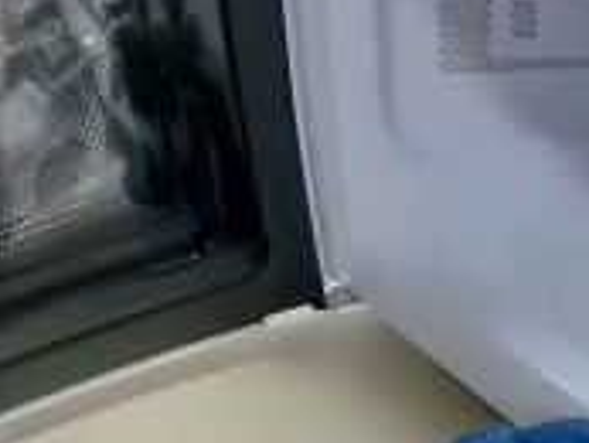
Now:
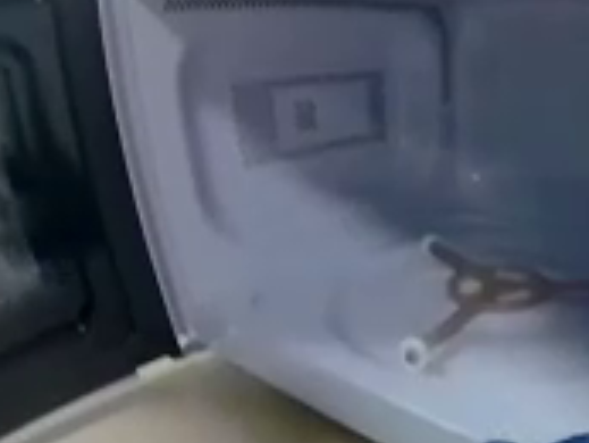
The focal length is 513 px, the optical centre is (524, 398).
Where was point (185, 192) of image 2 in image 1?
[363, 88]
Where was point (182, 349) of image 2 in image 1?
[328, 298]
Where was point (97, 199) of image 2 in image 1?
[240, 82]
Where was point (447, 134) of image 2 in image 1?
out of view
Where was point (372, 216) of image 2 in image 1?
[587, 162]
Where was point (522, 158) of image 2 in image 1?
out of view
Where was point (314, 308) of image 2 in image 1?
[515, 273]
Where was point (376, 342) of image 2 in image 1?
out of view
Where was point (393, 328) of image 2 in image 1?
out of view
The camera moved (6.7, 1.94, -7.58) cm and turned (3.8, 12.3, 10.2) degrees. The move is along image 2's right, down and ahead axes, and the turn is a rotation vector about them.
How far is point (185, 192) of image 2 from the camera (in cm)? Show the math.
Match in image 1: (363, 88)
Lens distortion: too large to triangulate
Depth by eye ≈ 24.7 cm
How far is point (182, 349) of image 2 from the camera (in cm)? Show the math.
Match in image 1: (328, 298)
Lens distortion: too large to triangulate
Depth by eye ≈ 29.1 cm
